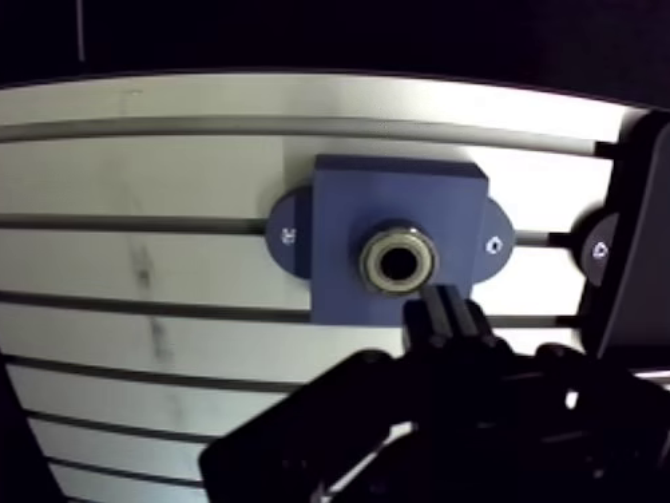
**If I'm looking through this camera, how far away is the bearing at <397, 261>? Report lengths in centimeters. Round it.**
22 cm

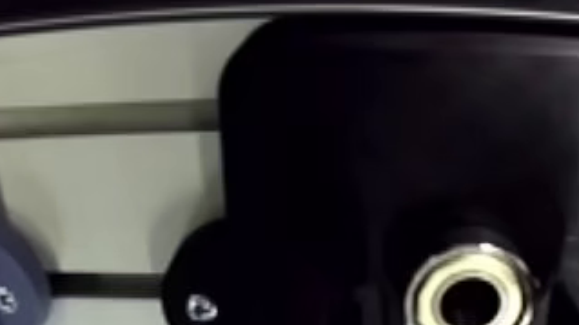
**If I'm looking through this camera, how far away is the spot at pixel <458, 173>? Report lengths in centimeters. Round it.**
17 cm

